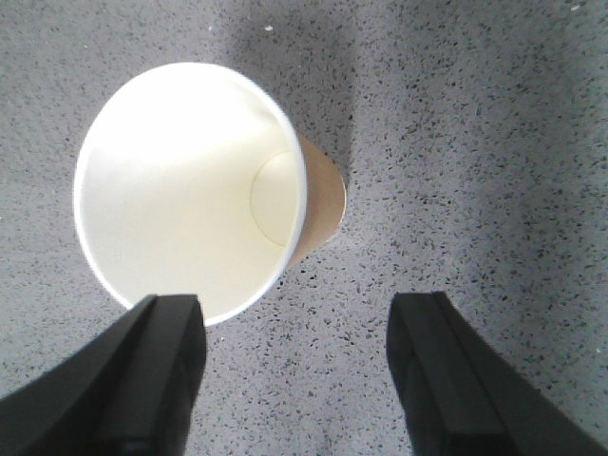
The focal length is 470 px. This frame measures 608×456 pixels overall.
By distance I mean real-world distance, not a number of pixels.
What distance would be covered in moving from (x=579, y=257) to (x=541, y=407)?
0.194 m

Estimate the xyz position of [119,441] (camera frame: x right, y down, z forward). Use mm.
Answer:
(-25, 33, 67)

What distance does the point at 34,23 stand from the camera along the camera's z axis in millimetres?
351

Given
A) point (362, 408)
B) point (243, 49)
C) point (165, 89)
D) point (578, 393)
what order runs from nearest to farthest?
point (165, 89) → point (578, 393) → point (362, 408) → point (243, 49)

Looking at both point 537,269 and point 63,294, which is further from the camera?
point 63,294

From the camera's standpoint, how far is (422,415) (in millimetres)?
83

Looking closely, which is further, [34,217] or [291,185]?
[34,217]

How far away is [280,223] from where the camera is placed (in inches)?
10.68

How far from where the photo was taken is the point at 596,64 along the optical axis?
0.763ft

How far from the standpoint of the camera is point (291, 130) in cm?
14.6

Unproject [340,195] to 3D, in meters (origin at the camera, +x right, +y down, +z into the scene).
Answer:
(0.025, -0.007, 0.249)

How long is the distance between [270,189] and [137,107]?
0.370ft

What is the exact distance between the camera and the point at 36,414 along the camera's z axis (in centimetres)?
6.5

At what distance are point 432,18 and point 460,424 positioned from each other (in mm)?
239

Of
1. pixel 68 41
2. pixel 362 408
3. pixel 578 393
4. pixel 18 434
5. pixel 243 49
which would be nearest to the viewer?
pixel 18 434

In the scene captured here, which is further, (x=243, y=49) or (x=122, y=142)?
(x=243, y=49)

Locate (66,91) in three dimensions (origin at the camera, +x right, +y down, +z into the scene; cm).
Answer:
(-16.5, -8.5, 34.1)

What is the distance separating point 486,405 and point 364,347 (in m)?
0.203

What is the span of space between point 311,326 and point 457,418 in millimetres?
213

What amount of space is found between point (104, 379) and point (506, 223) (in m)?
0.221

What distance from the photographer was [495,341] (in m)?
0.246

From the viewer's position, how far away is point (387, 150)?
10.43 inches

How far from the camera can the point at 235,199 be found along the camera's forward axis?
0.258 metres
